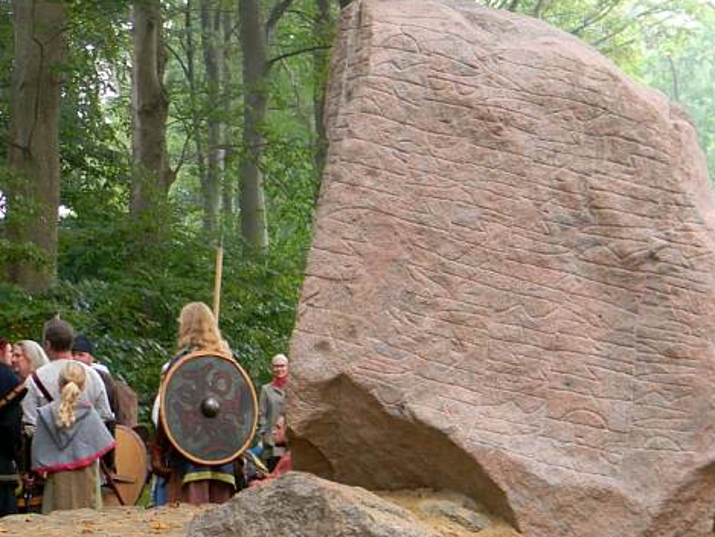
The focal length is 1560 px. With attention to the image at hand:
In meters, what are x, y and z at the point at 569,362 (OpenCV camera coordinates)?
(1.21, 0.54, 8.92)

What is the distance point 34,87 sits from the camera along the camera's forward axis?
58.4 ft

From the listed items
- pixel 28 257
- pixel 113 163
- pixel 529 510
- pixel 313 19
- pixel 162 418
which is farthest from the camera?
pixel 313 19

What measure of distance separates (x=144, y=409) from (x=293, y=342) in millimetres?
8468

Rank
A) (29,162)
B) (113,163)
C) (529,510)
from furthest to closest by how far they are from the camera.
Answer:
(113,163), (29,162), (529,510)

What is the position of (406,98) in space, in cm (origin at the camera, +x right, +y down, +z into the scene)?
(29, -100, 920)

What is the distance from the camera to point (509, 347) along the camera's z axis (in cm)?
888

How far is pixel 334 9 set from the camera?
29.5 m

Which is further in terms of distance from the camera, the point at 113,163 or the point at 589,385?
the point at 113,163

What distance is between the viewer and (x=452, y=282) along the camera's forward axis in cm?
892

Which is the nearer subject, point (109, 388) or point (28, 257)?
point (109, 388)

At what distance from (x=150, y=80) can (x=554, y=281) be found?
11.5 m

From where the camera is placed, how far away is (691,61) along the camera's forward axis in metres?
71.6

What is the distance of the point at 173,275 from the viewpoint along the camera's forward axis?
1800 cm

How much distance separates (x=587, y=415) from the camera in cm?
884

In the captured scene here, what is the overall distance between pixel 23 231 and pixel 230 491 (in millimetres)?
6542

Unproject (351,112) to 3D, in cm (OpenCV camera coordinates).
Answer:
(-4, -91, 913)

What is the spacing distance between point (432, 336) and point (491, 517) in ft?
3.49

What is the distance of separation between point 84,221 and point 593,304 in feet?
39.6

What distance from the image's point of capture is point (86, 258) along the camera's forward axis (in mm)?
18791

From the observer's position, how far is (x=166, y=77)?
4098 cm

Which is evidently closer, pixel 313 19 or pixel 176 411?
pixel 176 411

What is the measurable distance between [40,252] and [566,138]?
22.2 feet
